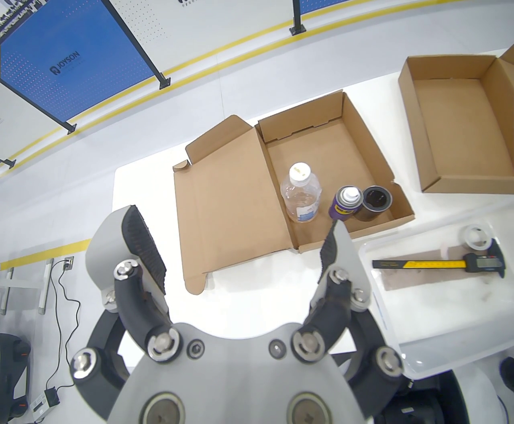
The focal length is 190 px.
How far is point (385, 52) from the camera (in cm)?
143.0
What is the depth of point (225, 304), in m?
0.431
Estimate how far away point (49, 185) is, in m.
2.137
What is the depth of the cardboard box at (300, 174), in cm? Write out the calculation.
Actual size: about 49.0 cm
Opposite edges: (177, 217), (379, 148)
Apparent size = sqrt((379 - 177)^2 + (217 - 148)^2) = 213 px
Depth = focal length * actual size / apparent size = 190 * 49.0 / 213 = 43.7 cm
